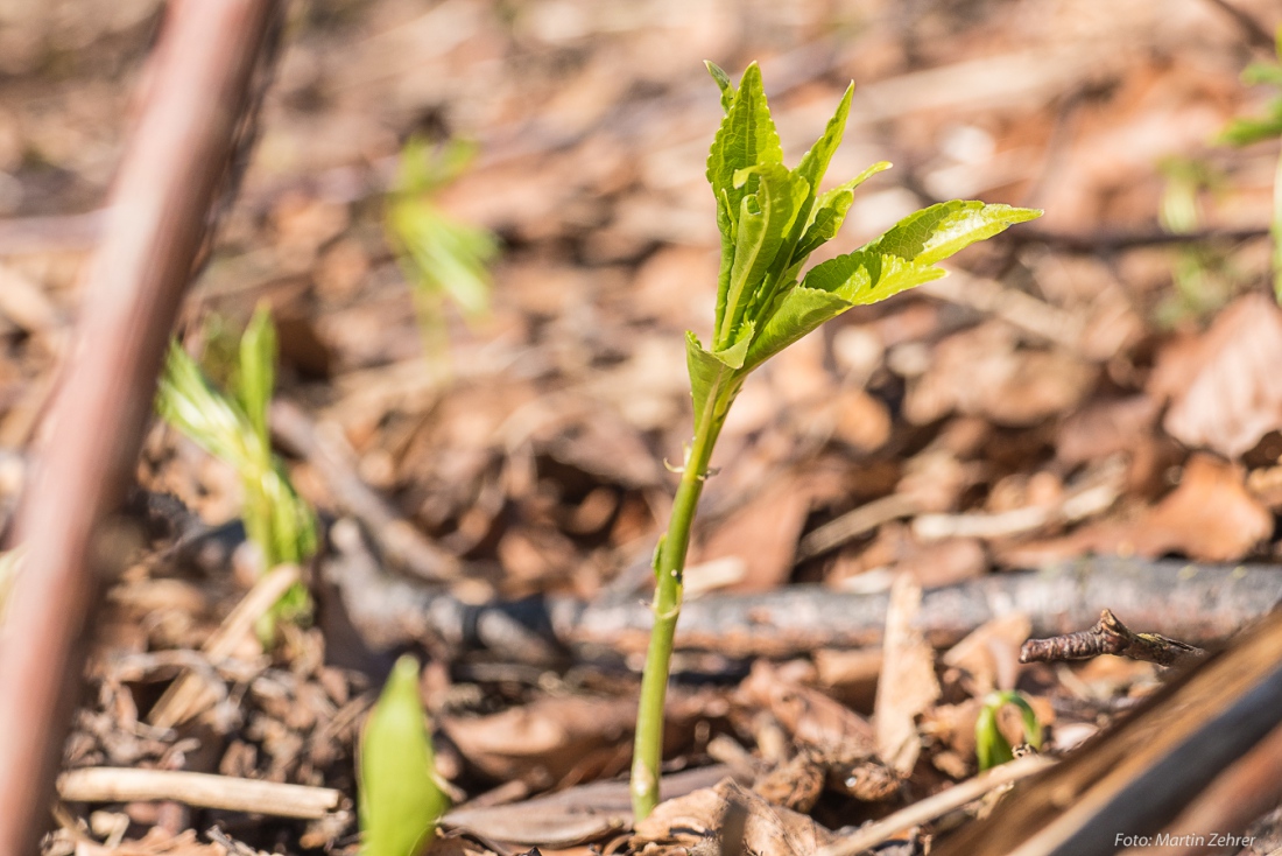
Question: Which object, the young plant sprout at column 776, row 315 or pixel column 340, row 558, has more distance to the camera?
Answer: That's pixel column 340, row 558.

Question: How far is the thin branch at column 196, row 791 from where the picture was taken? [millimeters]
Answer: It's about 216 mm away.

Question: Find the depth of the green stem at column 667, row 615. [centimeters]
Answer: Looks like 18.5 cm.

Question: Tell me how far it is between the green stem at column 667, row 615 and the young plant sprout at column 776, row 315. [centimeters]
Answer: Straight line: 5.0 cm.

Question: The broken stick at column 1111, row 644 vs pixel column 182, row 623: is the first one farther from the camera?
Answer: no

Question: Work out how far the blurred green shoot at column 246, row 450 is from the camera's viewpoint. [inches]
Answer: I'd estimate 10.1 in.

